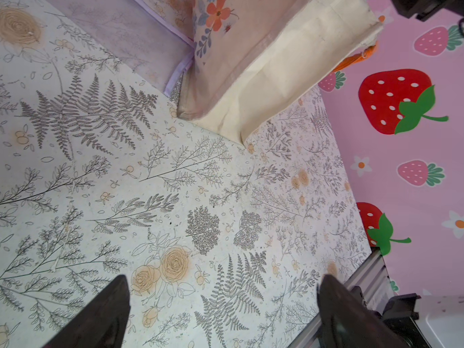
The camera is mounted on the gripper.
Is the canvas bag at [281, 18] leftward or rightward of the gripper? Right.
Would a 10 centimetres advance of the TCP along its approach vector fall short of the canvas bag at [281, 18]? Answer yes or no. Yes.
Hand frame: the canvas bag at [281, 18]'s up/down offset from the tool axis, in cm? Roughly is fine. Up: 10 centimetres.
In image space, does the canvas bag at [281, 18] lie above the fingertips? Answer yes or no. Yes.
